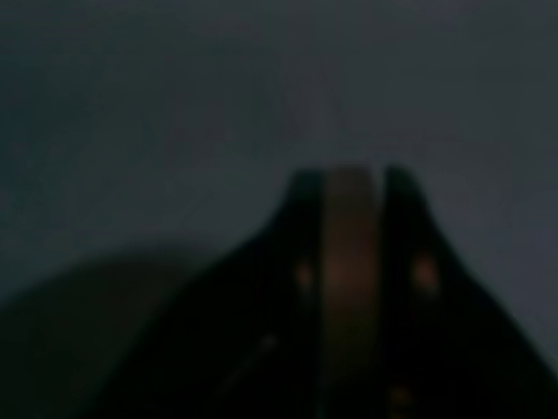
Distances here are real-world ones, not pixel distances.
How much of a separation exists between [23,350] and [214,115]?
6.6cm

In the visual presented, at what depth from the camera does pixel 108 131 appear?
0.150 metres

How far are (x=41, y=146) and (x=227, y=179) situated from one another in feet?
0.128

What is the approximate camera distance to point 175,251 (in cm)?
14.8

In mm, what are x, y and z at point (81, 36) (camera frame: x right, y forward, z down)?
(-37, 149, -32)

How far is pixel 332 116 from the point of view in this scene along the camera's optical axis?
13.6 centimetres

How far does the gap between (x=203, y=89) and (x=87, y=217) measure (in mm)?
36

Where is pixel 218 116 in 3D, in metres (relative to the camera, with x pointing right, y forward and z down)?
(-0.011, 0.142, -0.017)

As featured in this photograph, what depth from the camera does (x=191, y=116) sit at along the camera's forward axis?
144 millimetres

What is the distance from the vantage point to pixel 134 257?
5.94 inches

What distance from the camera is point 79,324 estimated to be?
156 mm

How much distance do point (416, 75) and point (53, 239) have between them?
0.261 ft

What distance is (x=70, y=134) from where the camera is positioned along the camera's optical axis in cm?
15.2

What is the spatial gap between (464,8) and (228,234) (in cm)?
5.9

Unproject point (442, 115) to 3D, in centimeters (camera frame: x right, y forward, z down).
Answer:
(2.9, 13.0, -1.6)

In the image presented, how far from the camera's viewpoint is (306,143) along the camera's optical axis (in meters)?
0.138

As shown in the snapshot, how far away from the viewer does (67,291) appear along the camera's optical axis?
15.6 cm

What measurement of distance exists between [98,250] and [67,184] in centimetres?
1.4
